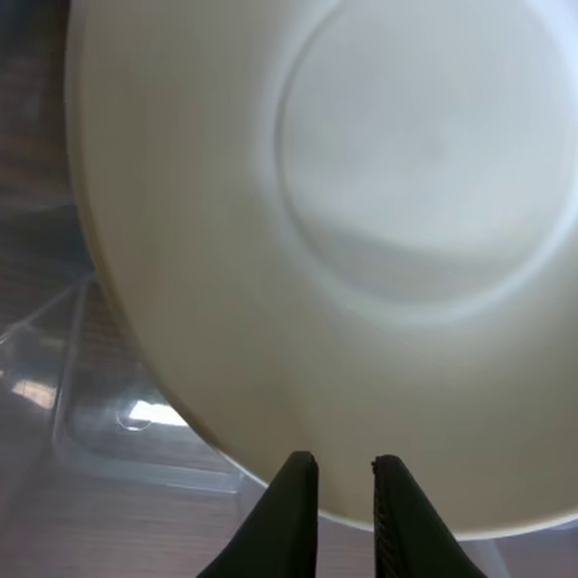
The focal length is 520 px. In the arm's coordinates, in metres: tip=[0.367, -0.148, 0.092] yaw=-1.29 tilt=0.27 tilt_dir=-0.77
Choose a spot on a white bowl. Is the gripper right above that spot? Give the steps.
White bowl: at (472, 217)
Where the gripper would land: (297, 344)
Offset right in the image ≈ 0.061 m
Offset up in the image ≈ 0.031 m
Image right, in the arm's axes = (cos(yaw), sin(yaw)) = (cos(-1.29), sin(-1.29)) = (0.277, -0.961)
Image up, in the arm's axes = (-sin(yaw), cos(yaw)) = (0.961, 0.277)
Move = offset right × image right + offset up × image up = 0.061 × (0.277, -0.961) + 0.031 × (0.961, 0.277) = (0.047, -0.050) m
Target = tip + move = (0.367, -0.148) + (0.047, -0.050) = (0.414, -0.198) m
Distance to move = √(0.047² + (-0.050)²) = 0.069 m
Lined up (within 0.02 m)? 0.069 ≥ 0.02, so no
